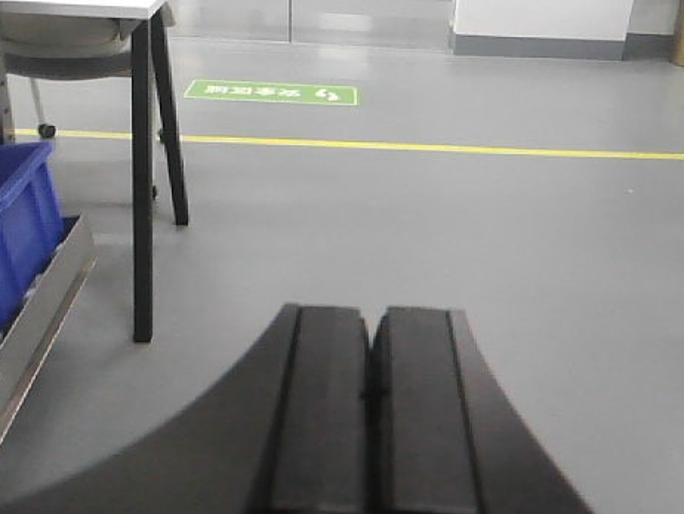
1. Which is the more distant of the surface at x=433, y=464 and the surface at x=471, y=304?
surface at x=471, y=304
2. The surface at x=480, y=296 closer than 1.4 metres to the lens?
Nope
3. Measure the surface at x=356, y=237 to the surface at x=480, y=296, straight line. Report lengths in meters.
0.43
